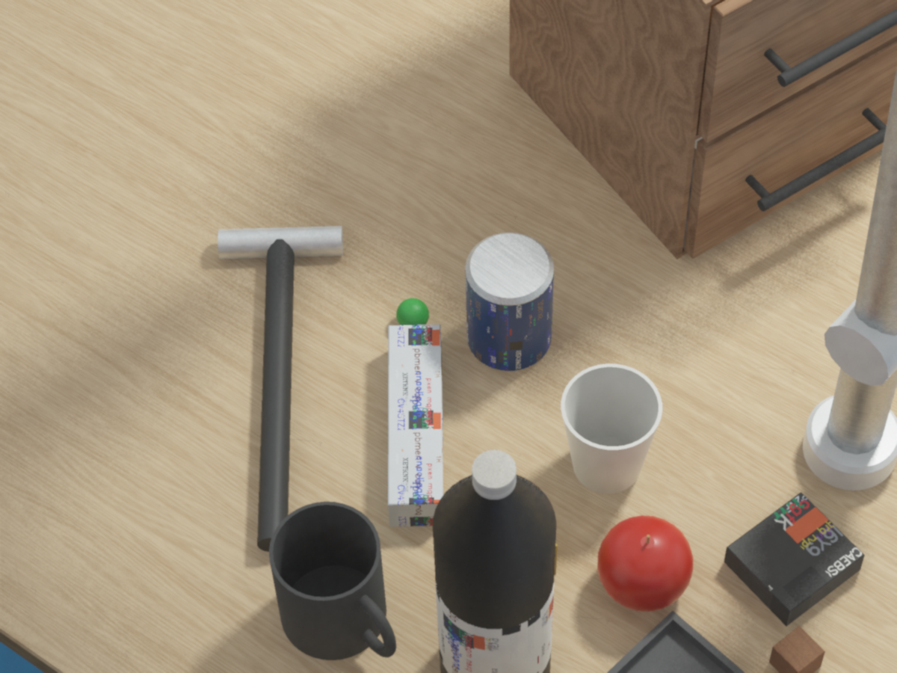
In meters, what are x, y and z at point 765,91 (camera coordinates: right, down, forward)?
(0.262, -0.202, 1.816)

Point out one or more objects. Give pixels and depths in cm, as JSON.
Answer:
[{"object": "box", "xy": [793, 558], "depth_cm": 176.8}]

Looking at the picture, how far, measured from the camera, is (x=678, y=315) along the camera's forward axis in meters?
1.93

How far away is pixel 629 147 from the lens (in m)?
1.94

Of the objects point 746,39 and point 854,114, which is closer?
point 746,39

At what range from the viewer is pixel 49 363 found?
191.9 cm

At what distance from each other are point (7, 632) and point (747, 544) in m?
0.60

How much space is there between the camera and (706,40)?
5.662 ft

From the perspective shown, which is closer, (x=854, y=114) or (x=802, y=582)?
(x=802, y=582)

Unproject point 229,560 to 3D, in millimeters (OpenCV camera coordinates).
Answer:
(-180, 184, 1808)

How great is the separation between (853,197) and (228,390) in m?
0.59

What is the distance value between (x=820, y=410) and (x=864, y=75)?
11.73 inches

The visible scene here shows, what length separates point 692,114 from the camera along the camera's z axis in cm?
179.9

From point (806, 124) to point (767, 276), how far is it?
14.3 cm

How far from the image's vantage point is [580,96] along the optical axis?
197.4 centimetres

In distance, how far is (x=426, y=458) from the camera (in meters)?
1.81

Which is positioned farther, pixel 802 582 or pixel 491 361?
pixel 491 361

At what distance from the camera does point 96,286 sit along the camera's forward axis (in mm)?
1964
